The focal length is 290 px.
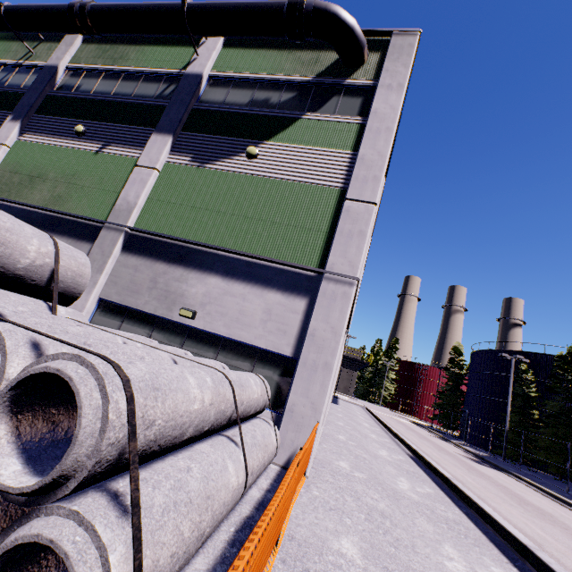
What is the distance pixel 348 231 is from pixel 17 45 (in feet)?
69.3

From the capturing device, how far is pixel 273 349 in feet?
26.2

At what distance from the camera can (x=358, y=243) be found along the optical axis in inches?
327

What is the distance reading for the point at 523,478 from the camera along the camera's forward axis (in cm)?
1814

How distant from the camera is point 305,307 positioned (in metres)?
8.20

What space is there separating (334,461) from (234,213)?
8571 millimetres

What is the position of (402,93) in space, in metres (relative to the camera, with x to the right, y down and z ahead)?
(3.98, -6.58, 9.77)

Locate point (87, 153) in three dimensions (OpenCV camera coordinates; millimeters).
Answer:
(-8213, -5482, 11812)

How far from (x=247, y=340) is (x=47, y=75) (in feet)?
54.1

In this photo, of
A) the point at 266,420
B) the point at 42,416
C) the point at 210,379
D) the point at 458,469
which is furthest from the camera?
the point at 458,469

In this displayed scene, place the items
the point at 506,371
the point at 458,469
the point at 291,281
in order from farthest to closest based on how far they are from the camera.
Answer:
1. the point at 506,371
2. the point at 458,469
3. the point at 291,281

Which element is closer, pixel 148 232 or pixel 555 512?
pixel 148 232

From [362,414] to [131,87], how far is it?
3505 cm

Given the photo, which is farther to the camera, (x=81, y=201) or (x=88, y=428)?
(x=81, y=201)

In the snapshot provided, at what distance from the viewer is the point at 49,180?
11.7 m

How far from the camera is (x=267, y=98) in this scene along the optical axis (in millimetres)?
11234

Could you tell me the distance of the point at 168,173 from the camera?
10695 millimetres

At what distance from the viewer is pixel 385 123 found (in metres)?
9.49

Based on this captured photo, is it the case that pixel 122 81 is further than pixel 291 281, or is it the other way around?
pixel 122 81

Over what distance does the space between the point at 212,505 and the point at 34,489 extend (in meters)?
1.81

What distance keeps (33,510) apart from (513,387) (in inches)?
1624

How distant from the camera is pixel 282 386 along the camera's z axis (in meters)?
7.75

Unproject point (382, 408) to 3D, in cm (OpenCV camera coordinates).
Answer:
(2051, 2600, 6050)
